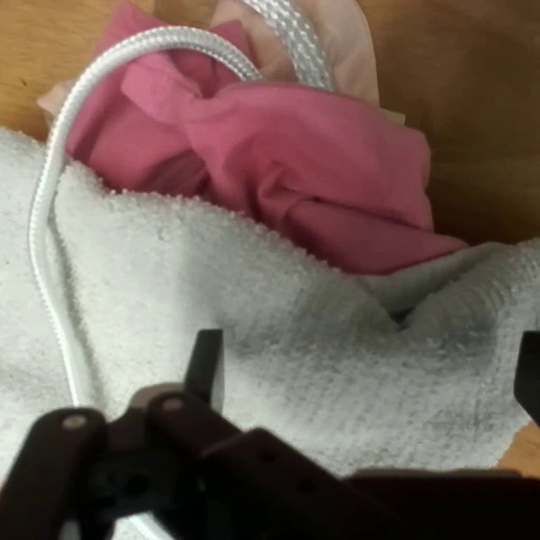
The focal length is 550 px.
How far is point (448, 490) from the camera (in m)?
0.092
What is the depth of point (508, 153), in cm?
24.0
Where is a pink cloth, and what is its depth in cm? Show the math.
Location: (297, 166)
Endpoints: (91, 93), (430, 213)
Apparent span = √((430 − 91)² + (213 − 93)²) = 360 px
True span ≈ 11.6 cm
Distance = focal length × true span / apparent span = 550 × 11.6 / 360 = 17.7 cm
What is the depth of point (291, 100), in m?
0.159
